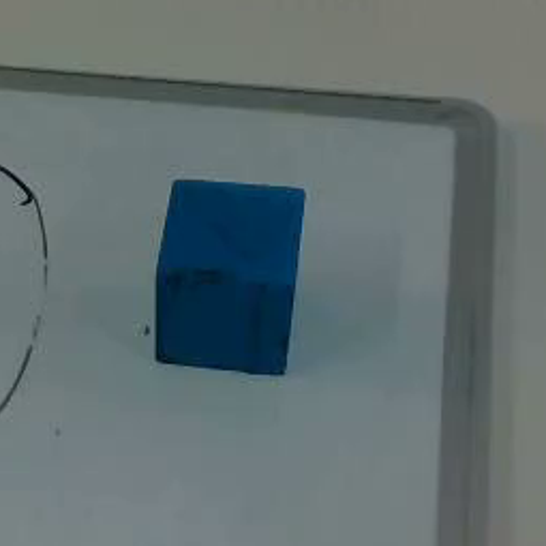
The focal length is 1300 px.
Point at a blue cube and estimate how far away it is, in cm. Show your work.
Position in the image: (230, 245)
Edges: (216, 367), (236, 186)
Apparent span = √((236 - 216)² + (367 - 186)²) = 182 px
Actual span ≈ 6.6 cm
Distance from the camera = focal length × actual span / apparent span = 1300 × 6.6 / 182 = 47.1 cm
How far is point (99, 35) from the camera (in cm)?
63.2
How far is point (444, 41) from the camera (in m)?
0.611
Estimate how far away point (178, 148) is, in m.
0.565
